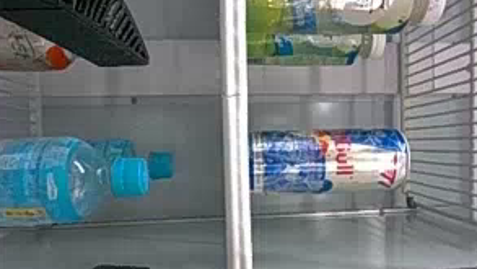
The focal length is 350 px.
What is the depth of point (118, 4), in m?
0.155
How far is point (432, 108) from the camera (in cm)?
58.7
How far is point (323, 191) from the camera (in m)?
0.283
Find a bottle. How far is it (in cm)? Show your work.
Location: (51, 180)
Edge pixels: (65, 137), (65, 222)
Apparent span = 222 - 137 = 85 px
True span ≈ 6.2 cm
Depth = focal length × true span / apparent span = 350 × 6.2 / 85 = 25.5 cm
